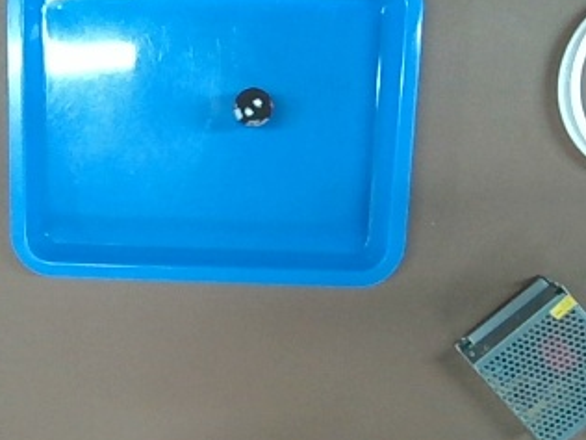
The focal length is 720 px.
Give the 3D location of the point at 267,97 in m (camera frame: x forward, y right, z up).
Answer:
(0.570, -0.021, 0.096)

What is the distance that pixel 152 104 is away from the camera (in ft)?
1.988

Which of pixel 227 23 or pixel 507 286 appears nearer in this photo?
pixel 227 23

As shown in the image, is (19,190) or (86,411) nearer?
(19,190)

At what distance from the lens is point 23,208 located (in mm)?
581

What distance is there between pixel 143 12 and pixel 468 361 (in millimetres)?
419

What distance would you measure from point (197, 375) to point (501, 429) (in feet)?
0.930

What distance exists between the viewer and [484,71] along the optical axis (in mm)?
638

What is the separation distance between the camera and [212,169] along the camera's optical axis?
2.036ft

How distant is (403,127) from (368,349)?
0.658ft

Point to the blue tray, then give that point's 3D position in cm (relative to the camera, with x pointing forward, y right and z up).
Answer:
(117, 212), at (61.5, -15.3, 0.7)

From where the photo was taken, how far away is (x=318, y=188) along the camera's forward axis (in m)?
0.634

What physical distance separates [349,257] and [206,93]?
18.7cm

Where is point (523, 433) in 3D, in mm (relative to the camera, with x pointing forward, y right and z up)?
(693, 208, -196)

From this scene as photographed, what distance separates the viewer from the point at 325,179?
0.634 meters

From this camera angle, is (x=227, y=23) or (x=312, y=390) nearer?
(x=227, y=23)

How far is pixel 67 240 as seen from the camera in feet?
2.005

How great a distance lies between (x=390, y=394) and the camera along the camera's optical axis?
67.1 centimetres
